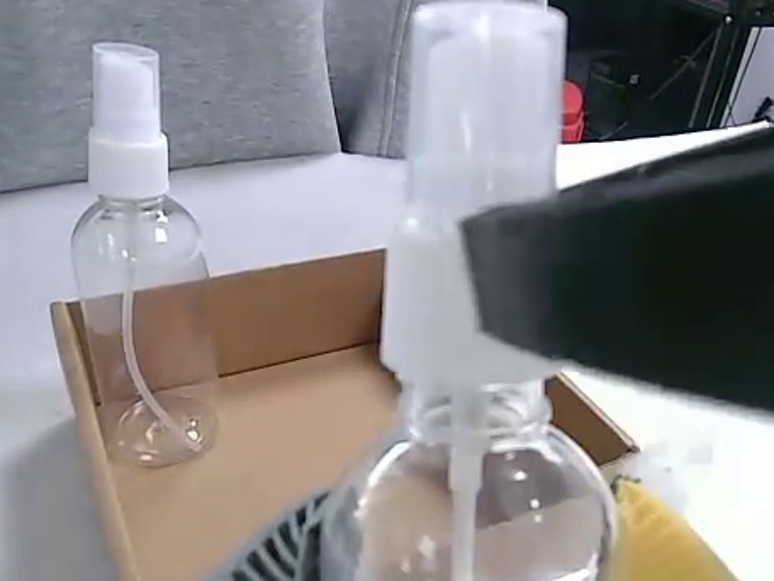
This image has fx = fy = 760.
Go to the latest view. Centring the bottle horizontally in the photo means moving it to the right.
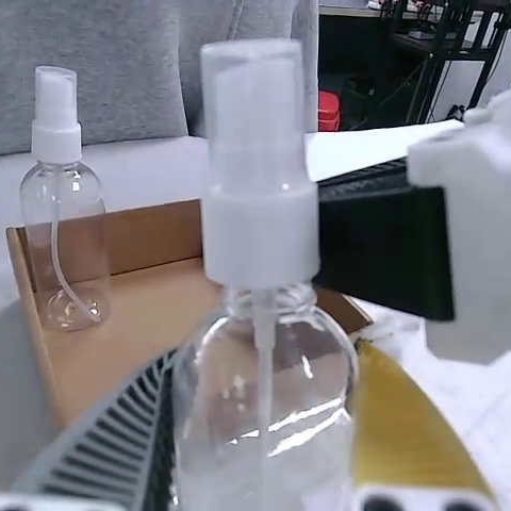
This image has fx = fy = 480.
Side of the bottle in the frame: left.
